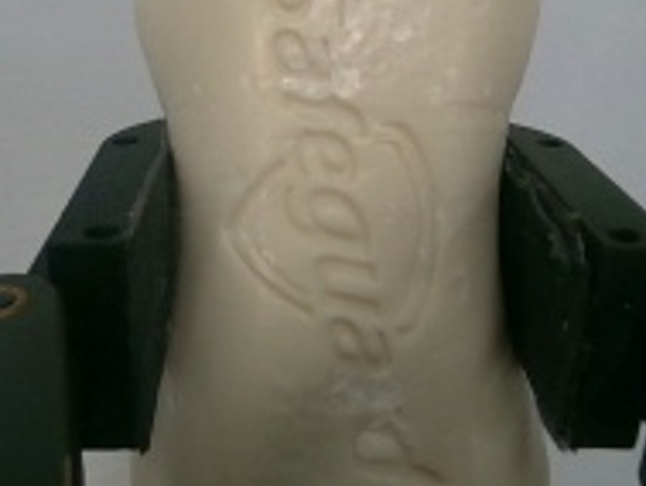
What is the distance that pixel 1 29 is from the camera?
15.5 cm

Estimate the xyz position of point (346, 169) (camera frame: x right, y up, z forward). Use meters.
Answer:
(0.002, 0.008, 0.076)

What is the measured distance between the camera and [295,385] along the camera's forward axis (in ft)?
0.253

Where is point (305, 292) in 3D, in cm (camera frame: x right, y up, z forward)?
(-0.2, -0.5, 7.7)

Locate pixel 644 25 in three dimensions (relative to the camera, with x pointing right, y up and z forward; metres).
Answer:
(0.074, 0.050, 0.173)

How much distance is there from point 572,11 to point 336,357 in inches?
5.03

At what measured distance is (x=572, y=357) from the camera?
77 millimetres

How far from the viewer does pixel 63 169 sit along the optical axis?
0.152m

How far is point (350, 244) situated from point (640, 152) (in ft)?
0.382

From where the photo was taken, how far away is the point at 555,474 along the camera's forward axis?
156 mm

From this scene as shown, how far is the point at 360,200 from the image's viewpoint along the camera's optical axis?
0.251 feet

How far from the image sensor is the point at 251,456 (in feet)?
0.257

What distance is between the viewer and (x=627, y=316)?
2.93 inches

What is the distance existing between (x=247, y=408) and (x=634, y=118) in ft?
0.421

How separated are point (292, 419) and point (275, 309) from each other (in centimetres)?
1.1

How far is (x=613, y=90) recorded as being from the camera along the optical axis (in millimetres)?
170

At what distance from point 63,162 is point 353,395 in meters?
0.101
